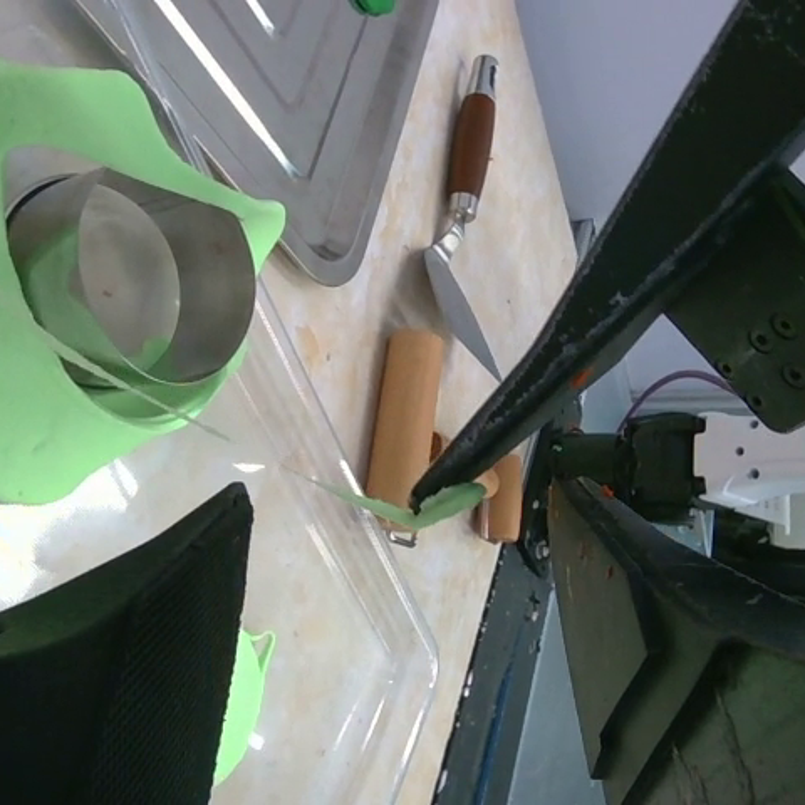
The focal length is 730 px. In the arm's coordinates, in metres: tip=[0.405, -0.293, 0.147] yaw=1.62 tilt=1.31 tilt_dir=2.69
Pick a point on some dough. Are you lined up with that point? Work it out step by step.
Dough: pixel (7, 386)
Where the gripper would land if lowered vertically: (50, 498)
Gap right in the image ≈ -0.020 m
Gap up in the image ≈ 0.029 m
Image right, in the arm's axes = (cos(yaw), sin(yaw)) = (cos(1.62), sin(1.62)) = (-0.049, 0.999)
Image up, in the arm's axes = (-sin(yaw), cos(yaw)) = (-0.999, -0.049)
Move = gap right × image right + gap up × image up = -0.020 × (-0.049, 0.999) + 0.029 × (-0.999, -0.049) = (-0.028, -0.021) m
Target = tip + move = (0.405, -0.293) + (-0.028, -0.021) = (0.377, -0.314) m
Distance to move = √((-0.028)² + (-0.021)²) = 0.035 m
Lined up (within 0.02 m)? 0.035 ≥ 0.02, so no
